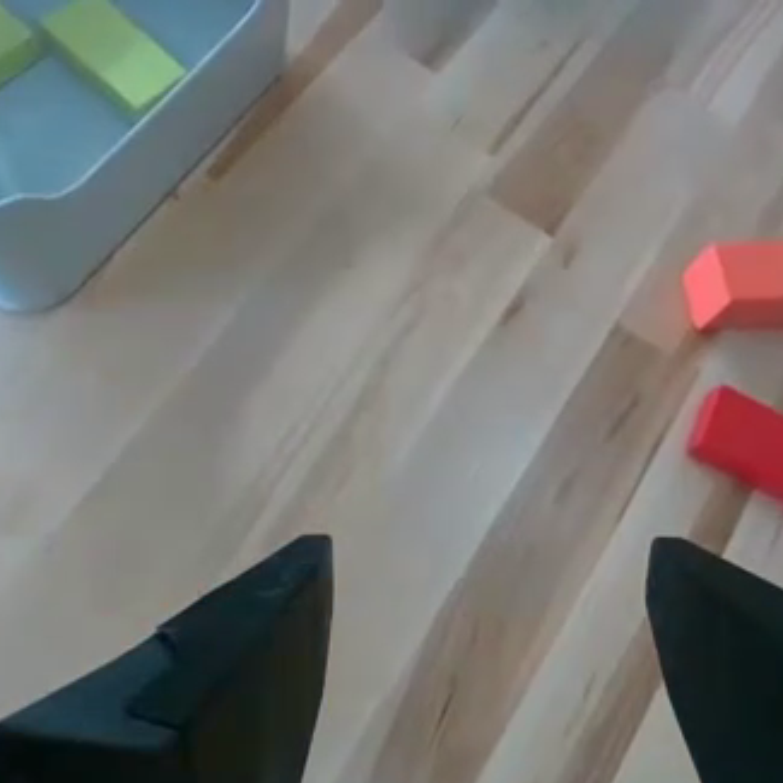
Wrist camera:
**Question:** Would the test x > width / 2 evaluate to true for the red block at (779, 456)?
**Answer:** Yes.

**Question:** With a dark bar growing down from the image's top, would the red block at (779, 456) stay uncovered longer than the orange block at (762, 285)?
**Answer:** Yes.

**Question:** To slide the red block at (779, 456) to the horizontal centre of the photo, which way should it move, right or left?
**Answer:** Left.

